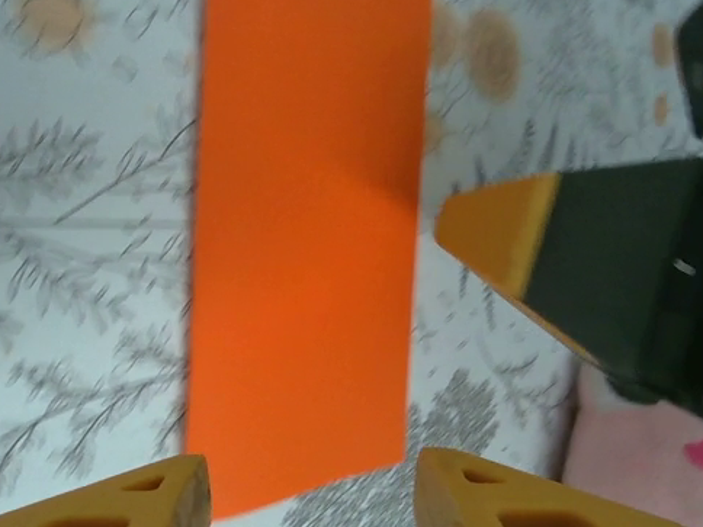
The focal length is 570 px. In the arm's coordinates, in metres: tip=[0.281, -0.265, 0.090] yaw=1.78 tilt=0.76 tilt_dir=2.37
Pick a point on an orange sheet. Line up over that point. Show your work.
Orange sheet: pixel (317, 10)
Where the gripper would land: (129, 385)
Error right in the image ≈ 0.065 m
Error up in the image ≈ 0.114 m
Image right, in the arm's axes = (cos(yaw), sin(yaw)) = (cos(1.78), sin(1.78)) = (-0.208, 0.978)
Image up, in the arm's axes = (-sin(yaw), cos(yaw)) = (-0.978, -0.208)
Move = error right × image right + error up × image up = 0.065 × (-0.208, 0.978) + 0.114 × (-0.978, -0.208) = (-0.125, 0.040) m
Goal = tip + move = (0.281, -0.265) + (-0.125, 0.040) = (0.156, -0.225) m
Length of the move = √((-0.125)² + 0.040²) = 0.131 m
Lined up already (within 0.02 m)? 0.131 ≥ 0.02, so no
